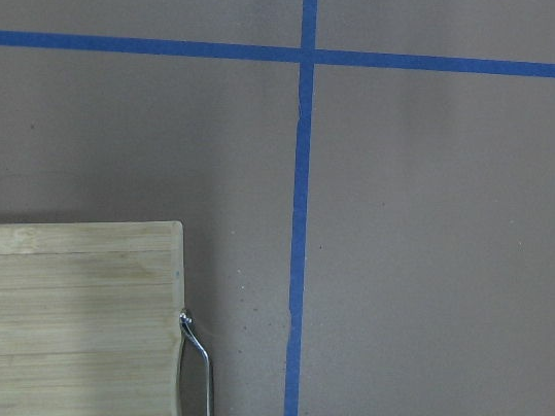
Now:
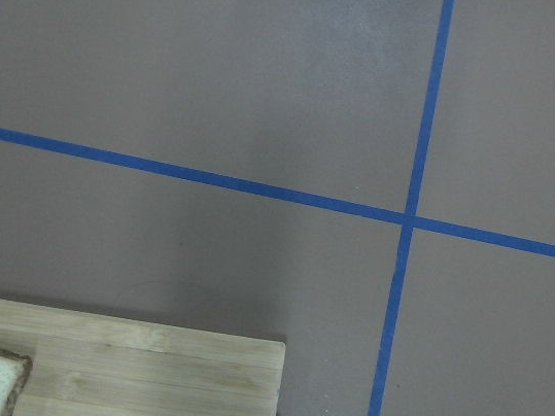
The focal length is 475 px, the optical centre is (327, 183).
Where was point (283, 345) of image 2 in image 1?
[178, 223]
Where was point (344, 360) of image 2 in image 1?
[254, 230]
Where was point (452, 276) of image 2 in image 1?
[367, 114]
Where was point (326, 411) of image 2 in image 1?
[242, 288]
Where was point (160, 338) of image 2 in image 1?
[24, 238]
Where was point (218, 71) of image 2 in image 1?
out of view
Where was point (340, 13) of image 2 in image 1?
out of view
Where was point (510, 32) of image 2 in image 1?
out of view
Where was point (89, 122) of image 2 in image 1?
out of view
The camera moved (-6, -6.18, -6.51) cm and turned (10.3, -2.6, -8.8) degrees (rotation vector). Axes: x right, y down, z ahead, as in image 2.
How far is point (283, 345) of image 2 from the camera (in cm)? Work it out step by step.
Match in image 1: (178, 223)
Lens distortion: small
With the camera's turn undone = (178, 223) rotated by (-10.3, 2.6, 8.8) degrees = (187, 287)
Disparity in x = 187 − 283 = -96 px
Pixels from centre = 187 − 327 = -140 px
Depth = (focal length × move right − pixels from centre × move ahead) ÷ disparity = (475 × (-6) − (-140) × (-6.51)) ÷ (-96) = (-2850 − 911.4) ÷ (-96) = -3761.4 ÷ (-96) = 39.2 cm
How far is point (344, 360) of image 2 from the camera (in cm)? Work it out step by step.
Match in image 1: (254, 230)
Lens distortion: small
With the camera's turn undone = (254, 230) rotated by (-10.3, 2.6, 8.8) degrees = (261, 307)
Disparity in x = 261 − 344 = -83 px
Pixels from centre = 261 − 327 = -66 px
Depth = (focal length × move right − pixels from centre × move ahead) ÷ disparity = (475 × (-6) − (-66) × (-6.51)) ÷ (-83) = (-2850 − 429.66) ÷ (-83) = -3279.66 ÷ (-83) = 39.5 cm
